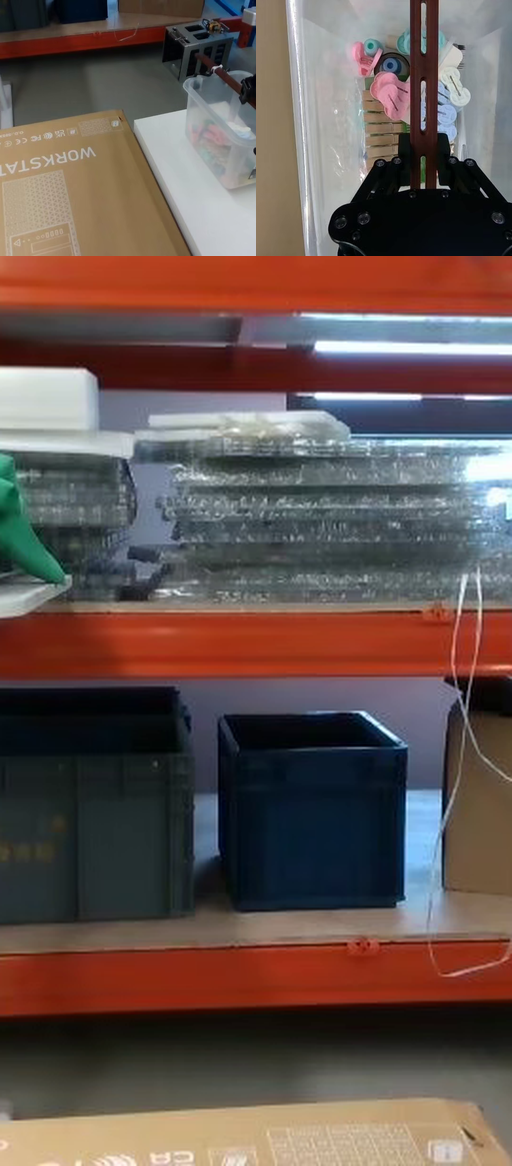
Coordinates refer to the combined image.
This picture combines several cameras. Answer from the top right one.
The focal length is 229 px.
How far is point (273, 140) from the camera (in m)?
0.404
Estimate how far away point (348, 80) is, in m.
0.311
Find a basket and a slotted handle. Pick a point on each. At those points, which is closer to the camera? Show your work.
Basket: pixel (309, 122), depth ~ 20.5 cm
Slotted handle: pixel (425, 64), depth ~ 15.4 cm
Comparison: 15.4 < 20.5
Closer to the camera: slotted handle
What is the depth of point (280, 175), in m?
0.418
